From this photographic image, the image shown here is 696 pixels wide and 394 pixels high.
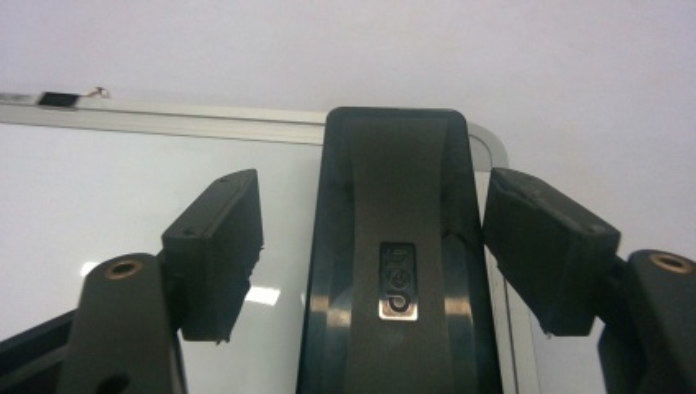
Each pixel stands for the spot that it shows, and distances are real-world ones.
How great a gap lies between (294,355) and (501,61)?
0.599 ft

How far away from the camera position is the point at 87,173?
0.498 ft

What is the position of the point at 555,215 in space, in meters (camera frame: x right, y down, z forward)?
(0.042, 0.004, 0.072)

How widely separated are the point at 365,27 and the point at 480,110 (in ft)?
0.290

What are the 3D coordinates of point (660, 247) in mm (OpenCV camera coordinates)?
(125, 20, 141)

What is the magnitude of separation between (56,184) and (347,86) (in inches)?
5.47

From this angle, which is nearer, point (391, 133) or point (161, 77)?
point (391, 133)

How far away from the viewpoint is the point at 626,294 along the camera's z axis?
0.062 m

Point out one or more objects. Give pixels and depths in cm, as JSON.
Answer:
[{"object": "black eraser", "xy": [394, 255], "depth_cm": 10.1}]

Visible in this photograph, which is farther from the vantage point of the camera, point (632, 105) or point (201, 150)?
point (632, 105)

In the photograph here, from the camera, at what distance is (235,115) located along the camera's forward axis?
0.163 meters

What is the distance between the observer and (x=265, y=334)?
0.394 feet

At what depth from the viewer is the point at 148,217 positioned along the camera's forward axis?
0.464ft

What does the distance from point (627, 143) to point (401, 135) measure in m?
0.123

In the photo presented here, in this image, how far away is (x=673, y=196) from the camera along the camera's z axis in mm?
153

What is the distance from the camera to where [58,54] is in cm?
20.0

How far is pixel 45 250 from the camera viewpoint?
0.135 meters

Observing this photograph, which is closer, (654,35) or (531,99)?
(531,99)
